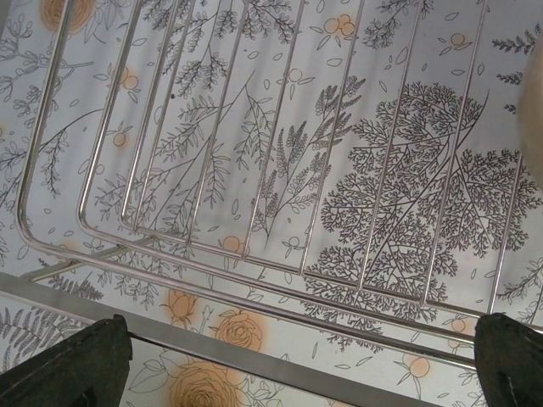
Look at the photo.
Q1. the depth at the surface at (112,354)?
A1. 0.089 meters.

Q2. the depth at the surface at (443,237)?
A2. 0.193 meters.

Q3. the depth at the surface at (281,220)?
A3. 0.210 meters.

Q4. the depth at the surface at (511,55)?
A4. 0.194 meters.

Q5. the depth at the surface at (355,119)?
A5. 0.207 meters.

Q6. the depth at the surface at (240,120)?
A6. 0.220 meters.

